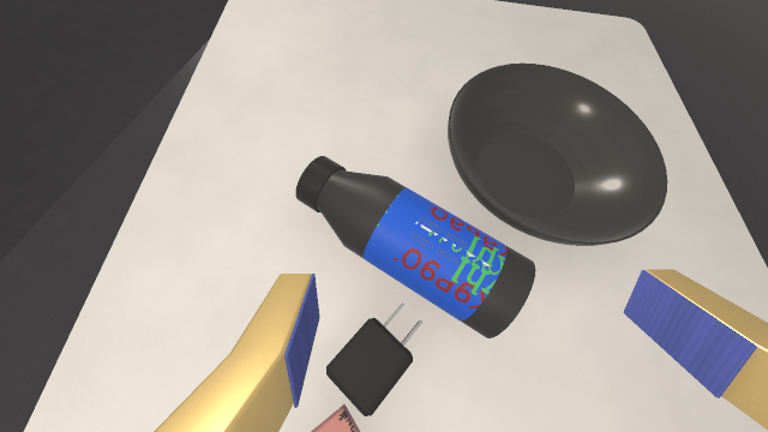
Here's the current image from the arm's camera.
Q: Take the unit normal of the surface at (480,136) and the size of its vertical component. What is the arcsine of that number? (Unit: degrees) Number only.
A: 54
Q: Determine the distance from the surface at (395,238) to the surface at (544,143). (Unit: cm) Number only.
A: 16
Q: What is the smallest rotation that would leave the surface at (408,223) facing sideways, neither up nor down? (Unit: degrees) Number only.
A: 82
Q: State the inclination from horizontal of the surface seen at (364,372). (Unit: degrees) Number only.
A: 0
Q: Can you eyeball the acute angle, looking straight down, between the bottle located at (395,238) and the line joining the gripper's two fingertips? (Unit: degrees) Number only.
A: 33
